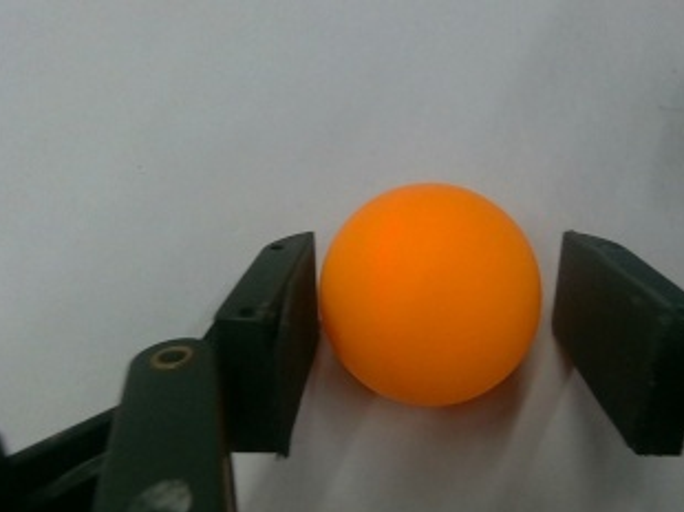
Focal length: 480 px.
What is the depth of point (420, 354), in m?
0.075
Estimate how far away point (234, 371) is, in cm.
6.7
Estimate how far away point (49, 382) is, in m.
0.102
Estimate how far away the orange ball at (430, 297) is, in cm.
7.9
